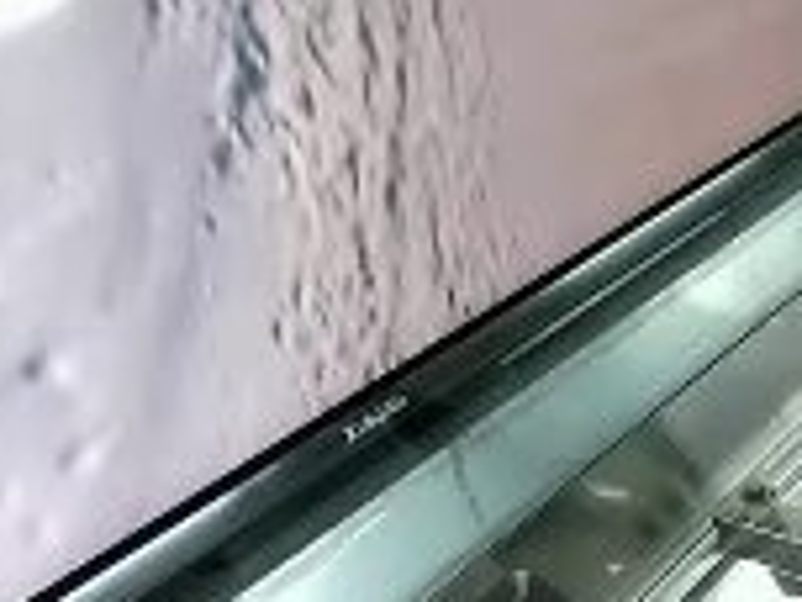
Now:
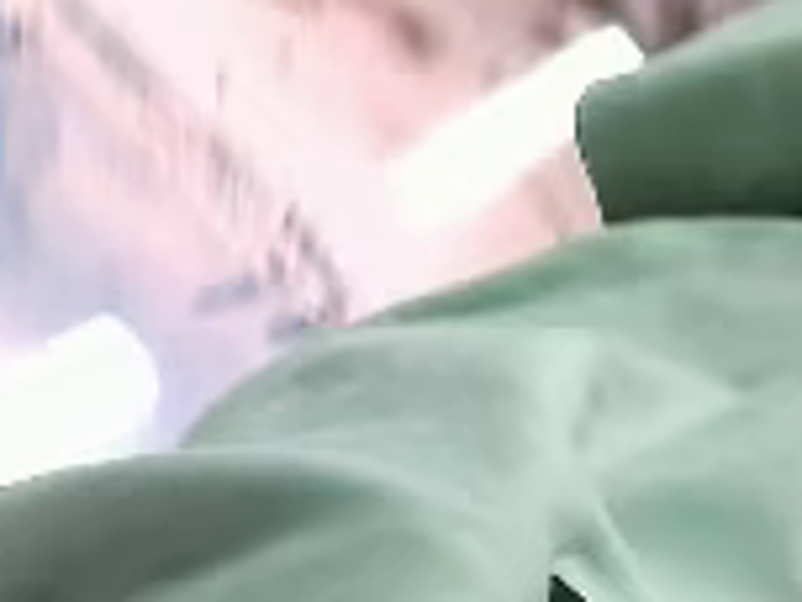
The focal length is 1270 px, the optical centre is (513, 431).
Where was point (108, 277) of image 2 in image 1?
out of view
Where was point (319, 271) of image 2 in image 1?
out of view
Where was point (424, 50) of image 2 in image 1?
out of view
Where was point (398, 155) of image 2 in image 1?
out of view
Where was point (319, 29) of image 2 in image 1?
out of view
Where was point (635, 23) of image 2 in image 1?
out of view
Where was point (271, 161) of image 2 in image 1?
out of view
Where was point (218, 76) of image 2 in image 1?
out of view
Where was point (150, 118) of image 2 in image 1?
out of view
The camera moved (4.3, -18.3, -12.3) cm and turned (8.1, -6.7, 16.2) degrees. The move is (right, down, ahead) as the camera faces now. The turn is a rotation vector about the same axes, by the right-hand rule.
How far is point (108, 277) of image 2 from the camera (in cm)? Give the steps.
Match in image 1: out of view, so can't triangulate
Estimated depth ≈ 56.7 cm
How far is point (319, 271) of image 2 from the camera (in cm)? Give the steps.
Match in image 1: out of view, so can't triangulate
Estimated depth ≈ 63.1 cm
